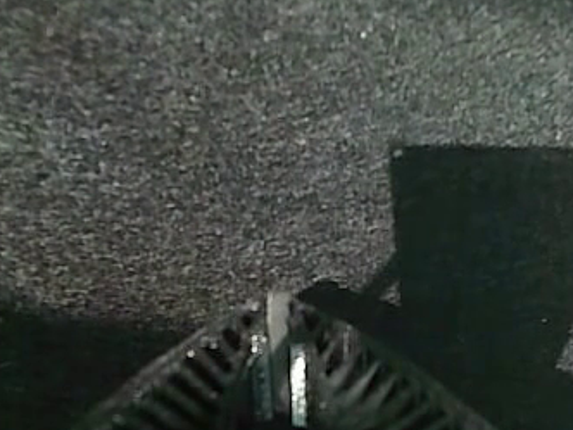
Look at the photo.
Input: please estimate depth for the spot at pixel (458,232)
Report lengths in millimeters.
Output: Roughly 146 mm
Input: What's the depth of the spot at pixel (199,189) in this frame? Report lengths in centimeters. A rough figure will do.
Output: Roughly 14 cm
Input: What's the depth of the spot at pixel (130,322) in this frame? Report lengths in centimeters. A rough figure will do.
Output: Roughly 16 cm
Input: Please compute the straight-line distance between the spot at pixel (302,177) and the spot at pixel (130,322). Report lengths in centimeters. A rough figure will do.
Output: Roughly 5 cm
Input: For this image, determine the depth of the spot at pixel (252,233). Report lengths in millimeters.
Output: Roughly 148 mm
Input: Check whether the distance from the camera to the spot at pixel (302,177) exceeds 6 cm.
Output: Yes
